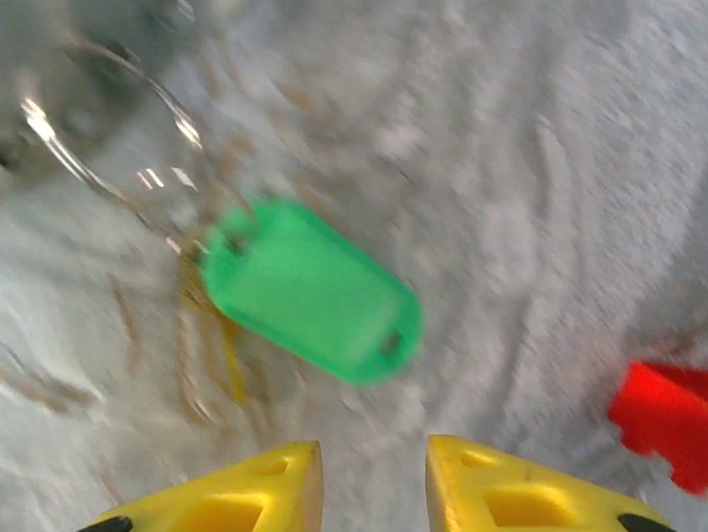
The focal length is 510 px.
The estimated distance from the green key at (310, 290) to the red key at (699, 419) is 11 cm.
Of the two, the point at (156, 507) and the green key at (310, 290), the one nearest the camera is the point at (156, 507).
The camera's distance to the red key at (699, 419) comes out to 12 cm.
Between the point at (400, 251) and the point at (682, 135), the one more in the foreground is the point at (400, 251).
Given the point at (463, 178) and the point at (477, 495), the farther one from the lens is the point at (463, 178).
